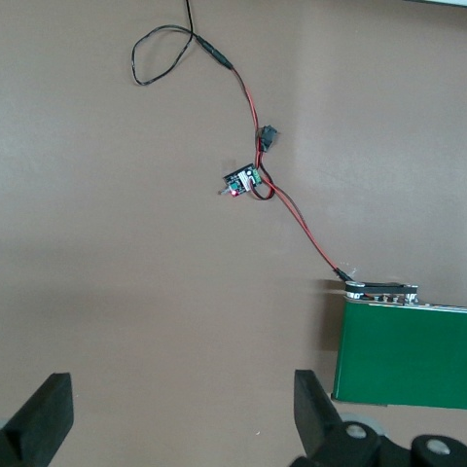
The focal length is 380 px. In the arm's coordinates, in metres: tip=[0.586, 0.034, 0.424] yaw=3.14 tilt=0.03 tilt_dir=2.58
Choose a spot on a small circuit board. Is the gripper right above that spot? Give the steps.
Small circuit board: pixel (244, 179)
Going straight down, the gripper lands at: (196, 249)
Gap right in the picture ≈ 0.077 m
Gap up in the picture ≈ 0.107 m
Picture right, in the arm's axes = (cos(yaw), sin(yaw)) = (cos(3.14), sin(3.14)) = (-1.000, 0.002)
Picture up, in the arm's axes = (-sin(yaw), cos(yaw)) = (-0.002, -1.000)
Move = gap right * picture right + gap up * picture up = 0.077 * (-1.000, 0.002) + 0.107 * (-0.002, -1.000) = (-0.077, -0.107) m
New position = tip + move = (0.586, 0.034) + (-0.077, -0.107) = (0.509, -0.073) m
Length of the move = sqrt((-0.077)^2 + (-0.107)^2) = 0.132 m
Lined up (within 0.02 m)? 0.132 >= 0.02, so no
